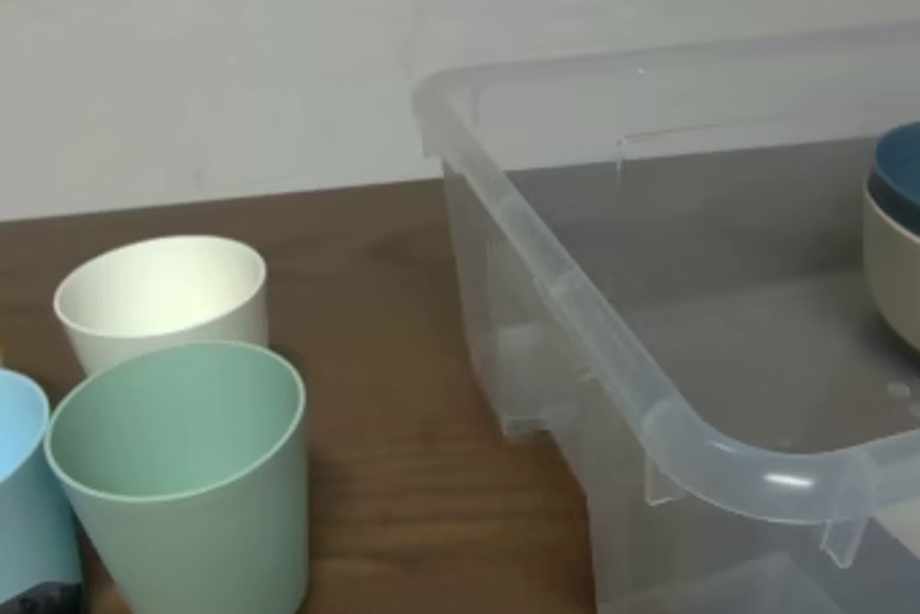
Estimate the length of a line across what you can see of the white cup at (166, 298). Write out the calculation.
Physical size ≈ 7.5 cm
Edge pixels: (61, 317), (264, 281)
Size in the image = √((264 − 61)² + (317 − 281)²) = 206 px
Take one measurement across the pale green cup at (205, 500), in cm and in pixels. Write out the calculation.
Physical size ≈ 6.6 cm
Edge pixels: (73, 505), (305, 498)
Size in the image = √((305 − 73)² + (505 − 498)²) = 232 px
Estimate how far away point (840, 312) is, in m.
0.449
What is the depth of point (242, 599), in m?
0.274
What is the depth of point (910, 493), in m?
0.166
